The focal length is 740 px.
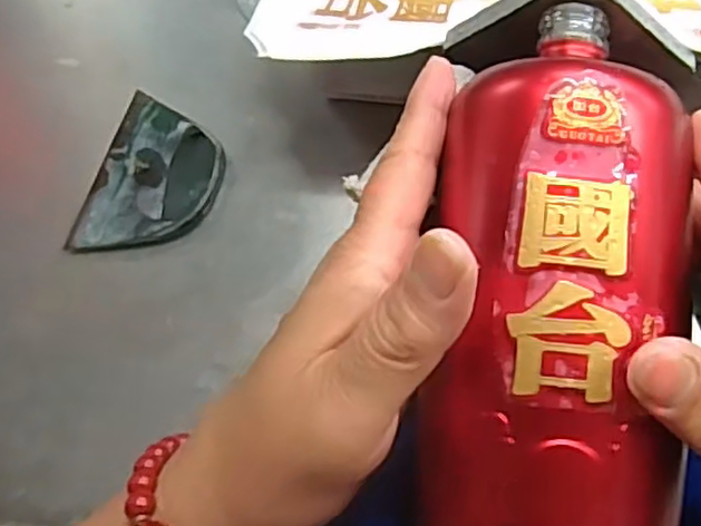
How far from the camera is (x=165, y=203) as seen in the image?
37.6 cm

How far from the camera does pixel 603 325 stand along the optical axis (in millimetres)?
197

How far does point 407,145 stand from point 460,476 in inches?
3.90

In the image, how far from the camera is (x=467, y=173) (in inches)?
8.97

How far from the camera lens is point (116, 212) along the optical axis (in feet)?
1.249

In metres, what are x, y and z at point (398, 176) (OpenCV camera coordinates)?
(0.015, -0.027, 0.228)

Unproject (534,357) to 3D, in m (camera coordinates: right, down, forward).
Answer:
(0.050, 0.025, 0.200)

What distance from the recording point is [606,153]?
0.658ft

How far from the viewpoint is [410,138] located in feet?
0.763

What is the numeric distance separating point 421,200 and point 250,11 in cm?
15.4

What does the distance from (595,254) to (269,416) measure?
0.096m

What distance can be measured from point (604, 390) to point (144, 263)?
0.249 m

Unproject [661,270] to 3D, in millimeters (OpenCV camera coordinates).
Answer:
(91, 3, 207)

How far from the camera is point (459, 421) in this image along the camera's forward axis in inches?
8.62

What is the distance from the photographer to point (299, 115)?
1.258 ft

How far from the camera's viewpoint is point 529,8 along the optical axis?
24.9 centimetres
